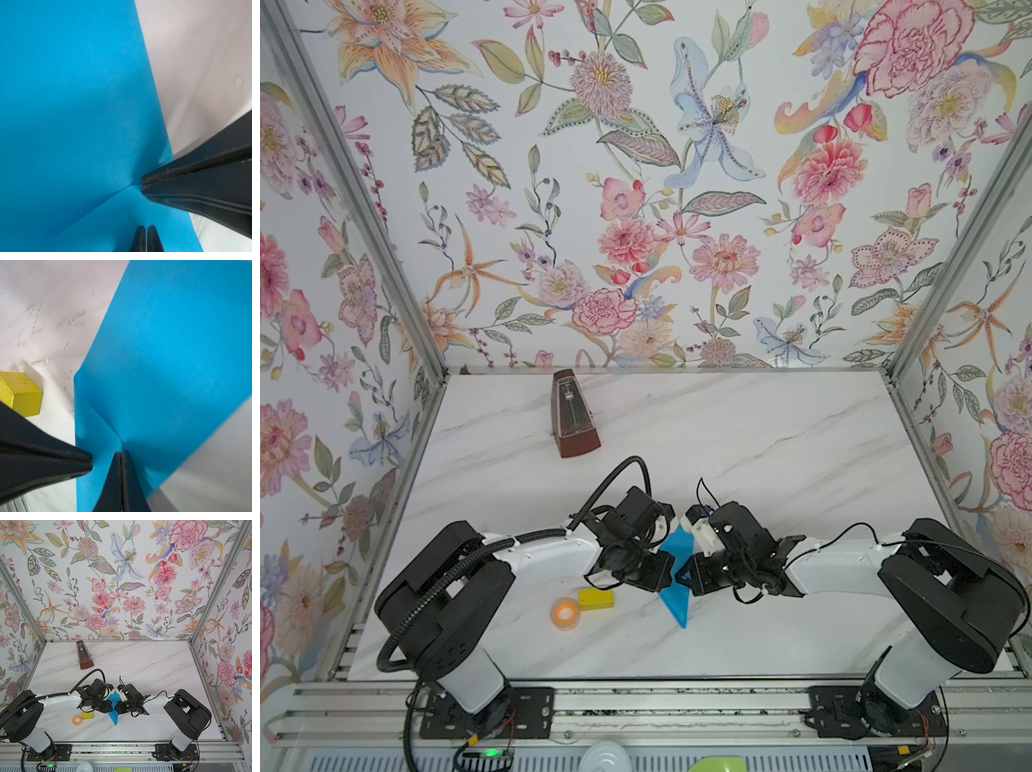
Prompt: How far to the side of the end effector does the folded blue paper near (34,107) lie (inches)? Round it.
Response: Left by 2 in.

